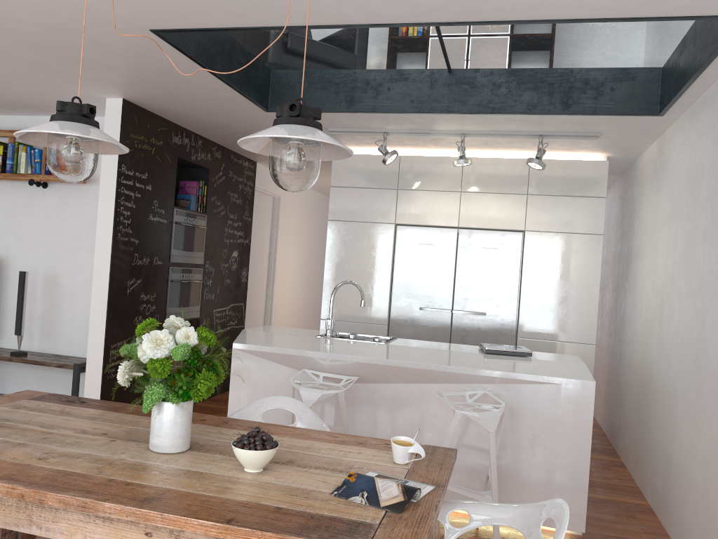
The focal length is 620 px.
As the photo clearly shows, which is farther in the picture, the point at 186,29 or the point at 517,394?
the point at 517,394

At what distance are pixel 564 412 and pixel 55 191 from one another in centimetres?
442

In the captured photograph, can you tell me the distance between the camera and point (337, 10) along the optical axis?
273 cm

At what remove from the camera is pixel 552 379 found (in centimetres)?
341

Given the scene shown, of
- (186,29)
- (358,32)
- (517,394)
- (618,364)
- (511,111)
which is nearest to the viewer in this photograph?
(186,29)

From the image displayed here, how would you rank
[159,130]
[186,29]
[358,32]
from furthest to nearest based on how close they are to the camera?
[159,130]
[358,32]
[186,29]

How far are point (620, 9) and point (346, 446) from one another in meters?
2.04

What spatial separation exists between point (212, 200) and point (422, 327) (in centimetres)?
235

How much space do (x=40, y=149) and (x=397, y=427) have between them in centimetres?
378

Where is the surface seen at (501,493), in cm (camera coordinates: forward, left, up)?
(348, -80, -125)

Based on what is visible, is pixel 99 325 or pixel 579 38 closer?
pixel 579 38

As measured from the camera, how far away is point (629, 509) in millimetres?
3925

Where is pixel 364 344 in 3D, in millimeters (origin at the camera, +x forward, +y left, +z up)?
(4056, -34, -492)

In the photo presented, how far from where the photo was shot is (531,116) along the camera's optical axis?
4.24 m

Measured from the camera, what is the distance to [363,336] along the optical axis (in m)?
4.63

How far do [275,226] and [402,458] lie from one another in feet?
19.3

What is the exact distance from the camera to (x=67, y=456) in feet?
6.28

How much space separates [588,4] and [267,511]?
7.34 ft

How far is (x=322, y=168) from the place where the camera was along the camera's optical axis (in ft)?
23.1

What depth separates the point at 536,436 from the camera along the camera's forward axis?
11.3 feet

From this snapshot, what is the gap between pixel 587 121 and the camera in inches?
168

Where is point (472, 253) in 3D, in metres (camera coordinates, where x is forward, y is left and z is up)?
(5.43, -0.99, 0.14)

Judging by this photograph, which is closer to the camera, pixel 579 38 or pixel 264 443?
pixel 264 443
